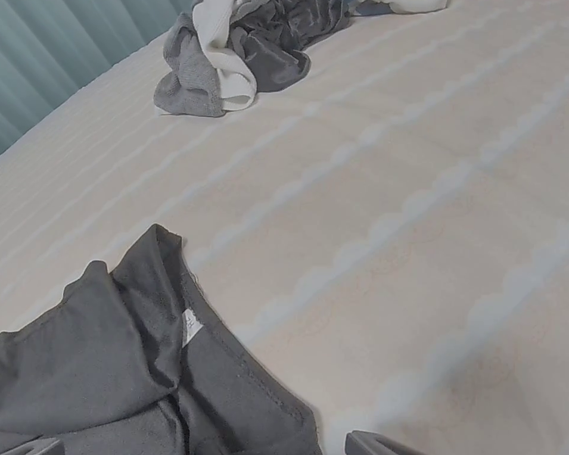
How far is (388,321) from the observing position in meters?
0.153

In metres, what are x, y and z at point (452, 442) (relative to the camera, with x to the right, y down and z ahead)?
(0.077, 0.084, 0.109)

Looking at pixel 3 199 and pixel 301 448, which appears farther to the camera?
pixel 3 199

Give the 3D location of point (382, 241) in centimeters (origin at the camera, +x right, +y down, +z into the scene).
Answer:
(5.8, 0.7, 18.7)

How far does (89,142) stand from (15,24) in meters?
1.213

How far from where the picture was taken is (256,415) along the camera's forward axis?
0.125 metres

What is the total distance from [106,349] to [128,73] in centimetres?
88.6

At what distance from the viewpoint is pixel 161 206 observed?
272mm

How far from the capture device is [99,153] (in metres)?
0.422

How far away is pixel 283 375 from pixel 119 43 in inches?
65.36

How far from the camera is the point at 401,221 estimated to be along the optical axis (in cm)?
19.3

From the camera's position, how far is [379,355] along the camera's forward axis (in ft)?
0.467

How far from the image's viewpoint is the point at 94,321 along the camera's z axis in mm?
173

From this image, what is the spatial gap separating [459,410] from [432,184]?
0.453 feet

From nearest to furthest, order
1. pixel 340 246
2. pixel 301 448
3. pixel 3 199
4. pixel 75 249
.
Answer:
pixel 301 448 < pixel 340 246 < pixel 75 249 < pixel 3 199

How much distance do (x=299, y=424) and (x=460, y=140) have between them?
0.734ft

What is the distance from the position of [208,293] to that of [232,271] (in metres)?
0.022

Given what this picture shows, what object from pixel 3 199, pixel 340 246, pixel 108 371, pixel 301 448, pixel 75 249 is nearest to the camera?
pixel 301 448

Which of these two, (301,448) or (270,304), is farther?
(270,304)

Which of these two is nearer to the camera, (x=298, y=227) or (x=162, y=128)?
(x=298, y=227)

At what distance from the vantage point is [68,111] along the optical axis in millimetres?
804

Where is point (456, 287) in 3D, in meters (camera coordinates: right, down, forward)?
(0.090, 0.028, 0.155)

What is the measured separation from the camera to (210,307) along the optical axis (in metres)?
0.184
